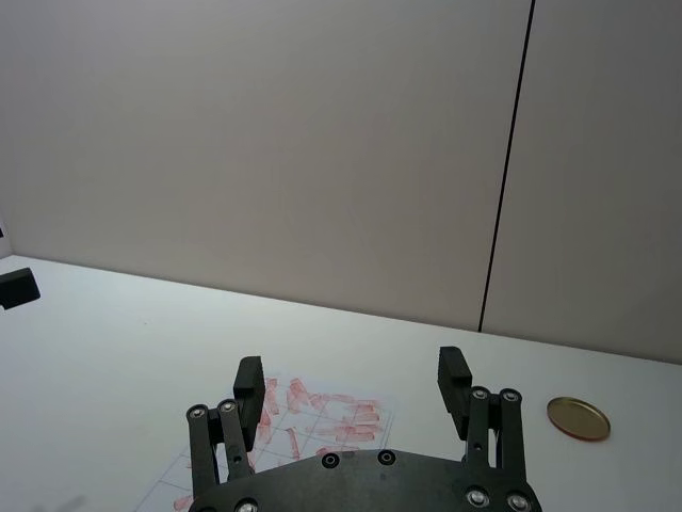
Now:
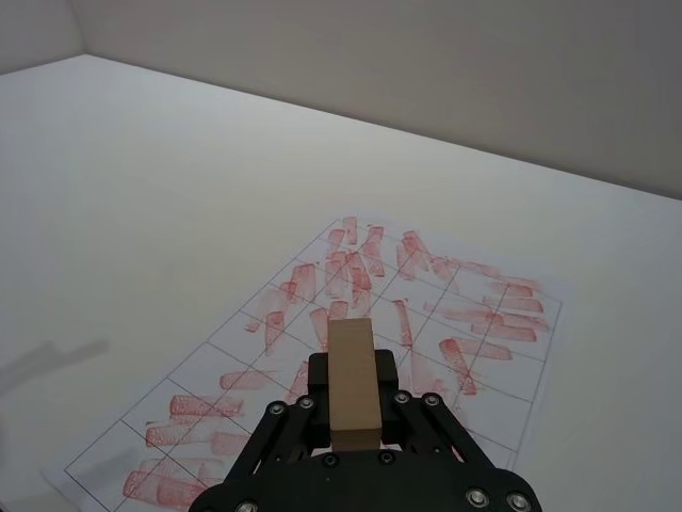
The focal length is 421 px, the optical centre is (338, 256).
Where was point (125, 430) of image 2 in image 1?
out of view
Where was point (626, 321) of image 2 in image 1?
[427, 417]
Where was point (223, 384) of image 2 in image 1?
[176, 506]
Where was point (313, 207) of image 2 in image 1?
[226, 370]
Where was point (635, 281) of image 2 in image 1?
[435, 390]
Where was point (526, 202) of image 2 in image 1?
[371, 345]
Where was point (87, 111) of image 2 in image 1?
[29, 310]
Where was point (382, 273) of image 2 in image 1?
[277, 412]
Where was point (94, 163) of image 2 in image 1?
[45, 357]
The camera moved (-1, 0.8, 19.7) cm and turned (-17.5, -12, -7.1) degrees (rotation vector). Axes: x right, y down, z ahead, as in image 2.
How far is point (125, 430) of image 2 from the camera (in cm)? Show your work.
Match in image 1: out of view, so can't triangulate
Estimated depth: about 22.7 cm
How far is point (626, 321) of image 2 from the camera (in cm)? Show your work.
Match in image 1: (427, 417)
Lens distortion: small
Corrected for the turn = (427, 417) rotated by (17.5, 12, 7.1) degrees = (502, 301)
Parallax in x = 502 - 626 = -124 px
Pixels from centre = 502 - 338 = 164 px
Depth = (focal length * move right - pixels from centre * move ahead) / parallax = (421 * (-1) - 164 * 19.7) / (-124) = (-421 - 3230.8) / (-124) = -3651.8 / (-124) = 29.5 cm
